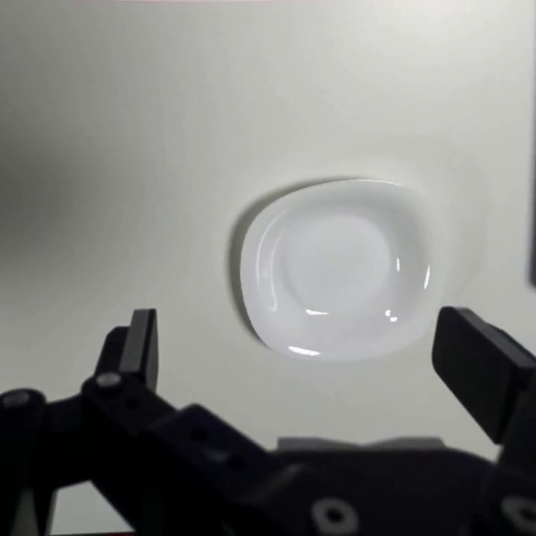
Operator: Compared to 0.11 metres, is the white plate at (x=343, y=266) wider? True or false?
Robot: True.
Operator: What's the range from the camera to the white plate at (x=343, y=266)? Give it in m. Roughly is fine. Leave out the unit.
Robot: 0.58
